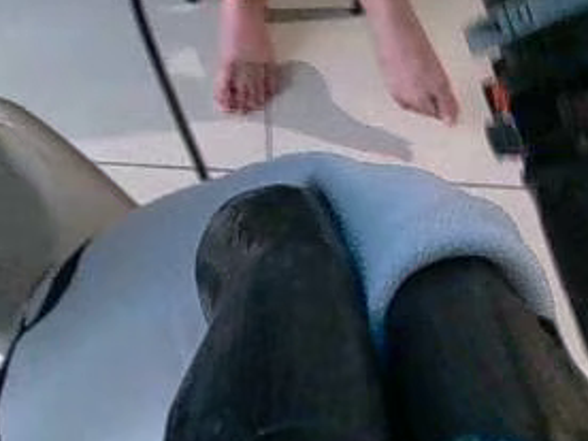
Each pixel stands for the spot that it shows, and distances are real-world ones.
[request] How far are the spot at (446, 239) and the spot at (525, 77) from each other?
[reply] 19.5 centimeters
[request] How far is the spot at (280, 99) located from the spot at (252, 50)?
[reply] 7.7 centimeters
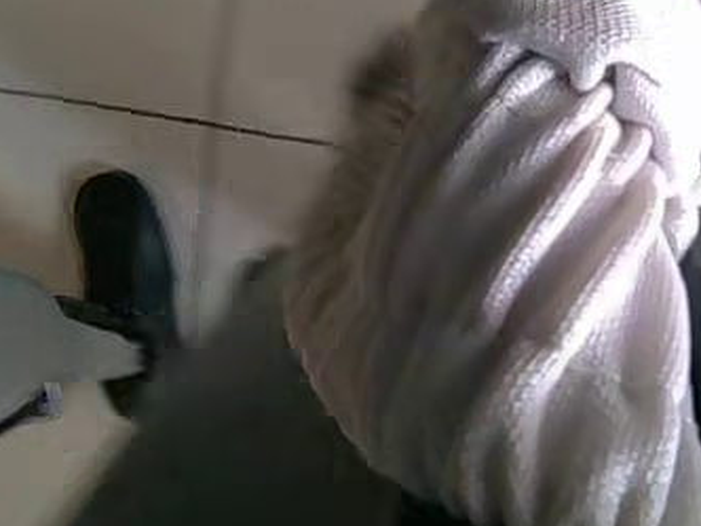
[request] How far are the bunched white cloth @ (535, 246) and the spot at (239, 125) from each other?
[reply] 58.2 centimeters
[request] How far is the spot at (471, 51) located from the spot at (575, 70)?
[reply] 0.9 centimeters
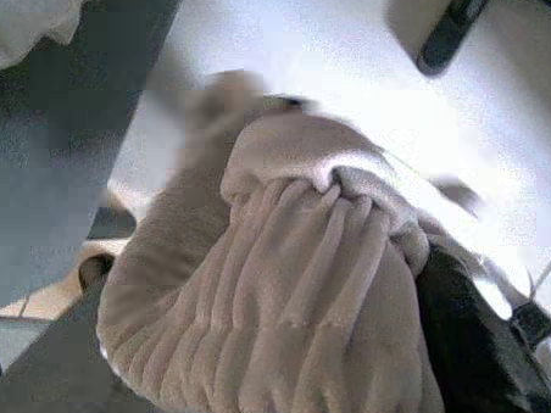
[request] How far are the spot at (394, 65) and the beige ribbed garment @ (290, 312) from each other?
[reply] 57.3 centimeters
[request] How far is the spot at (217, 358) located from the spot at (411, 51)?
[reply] 58.1 centimeters
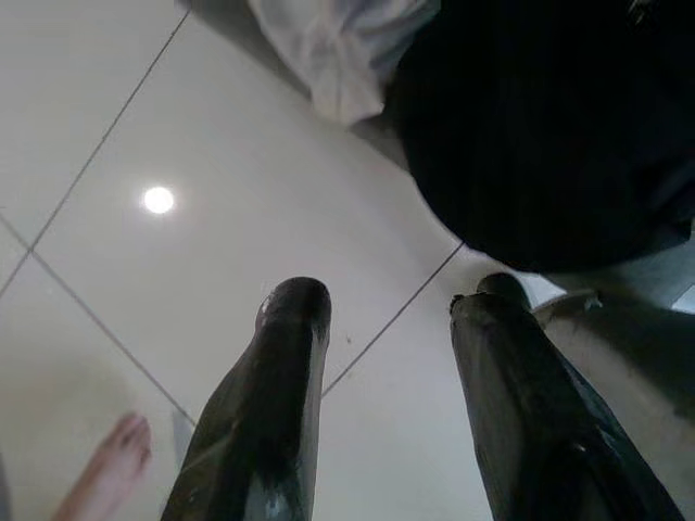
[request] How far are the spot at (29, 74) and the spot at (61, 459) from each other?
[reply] 74.2 centimeters
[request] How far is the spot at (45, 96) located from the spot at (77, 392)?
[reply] 57.3 centimeters
